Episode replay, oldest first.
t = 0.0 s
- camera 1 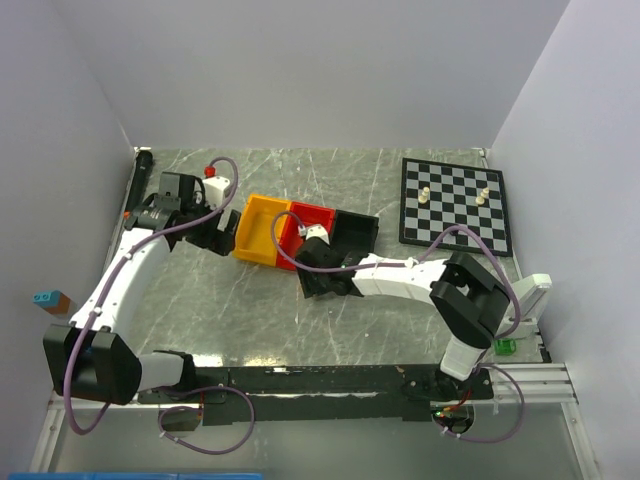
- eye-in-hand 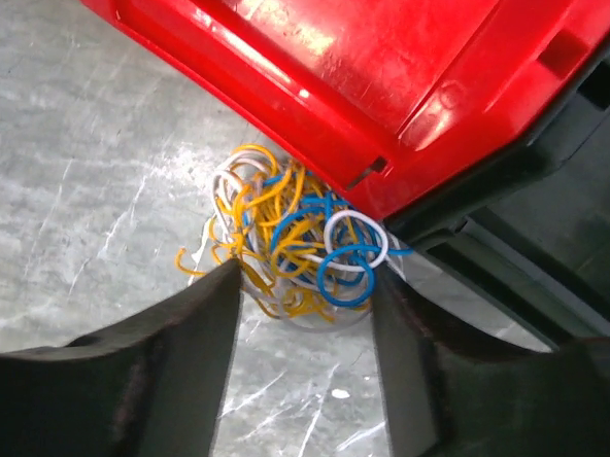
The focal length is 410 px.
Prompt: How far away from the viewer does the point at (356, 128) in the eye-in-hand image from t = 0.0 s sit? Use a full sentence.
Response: The camera sees the point at (356, 128) in the eye-in-hand image from t = 0.0 s at a depth of 115 mm.

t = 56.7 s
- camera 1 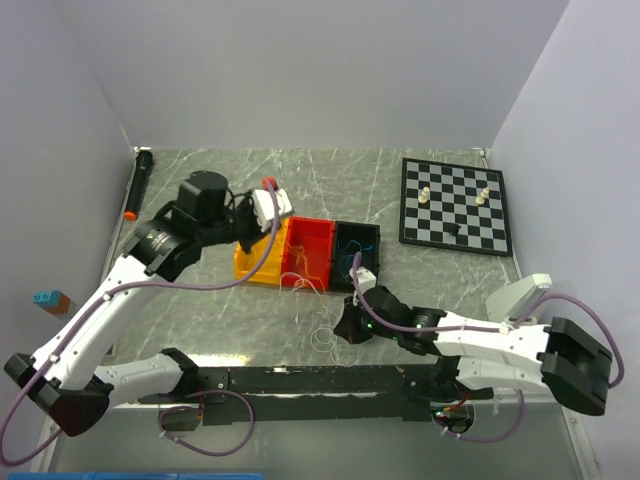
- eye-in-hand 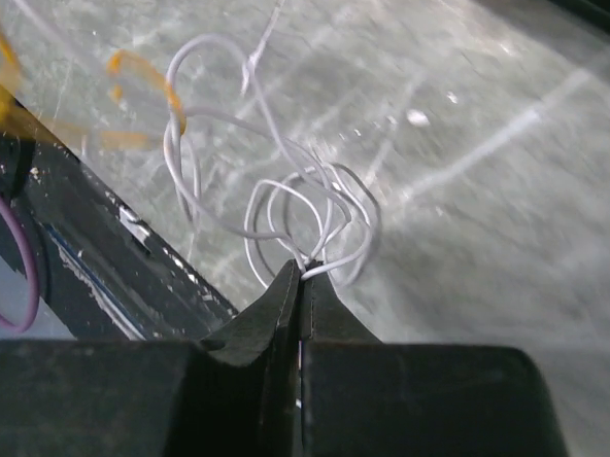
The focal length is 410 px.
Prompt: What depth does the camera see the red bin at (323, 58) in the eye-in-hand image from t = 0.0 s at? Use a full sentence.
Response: Judging by eye, the red bin at (323, 58) in the eye-in-hand image from t = 0.0 s is 151 mm from the camera.

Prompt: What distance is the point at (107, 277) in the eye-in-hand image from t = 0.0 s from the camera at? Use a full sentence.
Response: The scene depth at the point at (107, 277) in the eye-in-hand image from t = 0.0 s is 190 mm.

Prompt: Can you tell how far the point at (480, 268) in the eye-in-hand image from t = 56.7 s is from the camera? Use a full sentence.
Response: The range from the camera to the point at (480, 268) in the eye-in-hand image from t = 56.7 s is 155 mm.

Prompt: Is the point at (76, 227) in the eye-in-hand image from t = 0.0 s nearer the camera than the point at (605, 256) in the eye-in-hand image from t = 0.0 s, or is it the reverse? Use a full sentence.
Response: Checking the point at (76, 227) in the eye-in-hand image from t = 0.0 s against the point at (605, 256) in the eye-in-hand image from t = 0.0 s, the one with less depth is the point at (605, 256) in the eye-in-hand image from t = 0.0 s.

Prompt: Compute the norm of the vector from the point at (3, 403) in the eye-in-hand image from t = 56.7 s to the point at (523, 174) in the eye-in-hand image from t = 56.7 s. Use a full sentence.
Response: The point at (3, 403) in the eye-in-hand image from t = 56.7 s and the point at (523, 174) in the eye-in-hand image from t = 56.7 s sit about 154 mm from each other.

